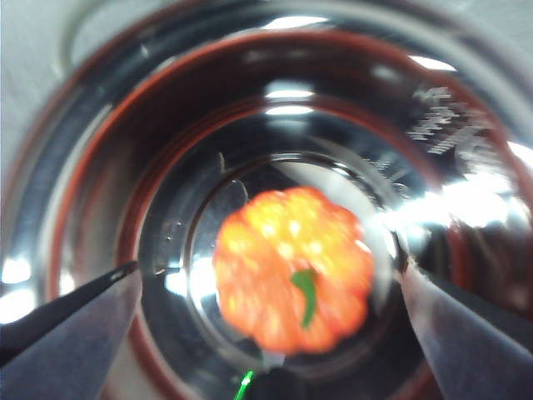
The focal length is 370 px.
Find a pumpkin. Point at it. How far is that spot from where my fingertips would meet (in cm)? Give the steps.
Where the fingertips would meet: pixel (272, 271), depth ≈ 13.4 cm
Pumpkin: pixel (291, 267), depth ≈ 15.9 cm
Forward = object depth − fingertip depth = 15.9 − 13.4 = 2.5 cm
Right of the fingertips ≈ 0.8 cm
Down from the fingertips ≈ 0.3 cm
Straight-line distance = √(forward² + right² + down²) = √(2.5² + 0.8² + 0.3²) = 2.6 cm
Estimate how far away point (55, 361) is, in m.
0.085
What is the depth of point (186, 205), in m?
0.237
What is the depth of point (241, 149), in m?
0.241
